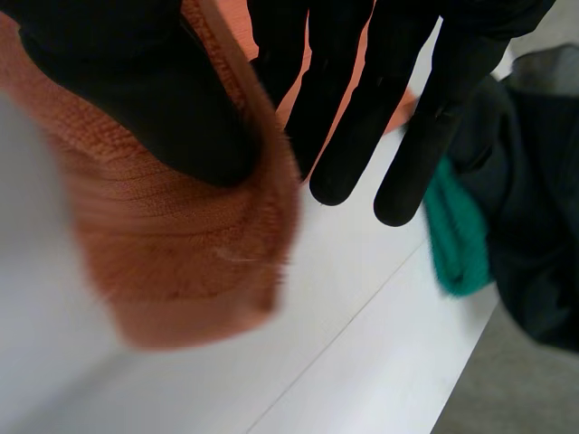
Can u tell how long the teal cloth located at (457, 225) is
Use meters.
0.121 meters
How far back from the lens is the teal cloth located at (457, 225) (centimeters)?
30.0 centimeters
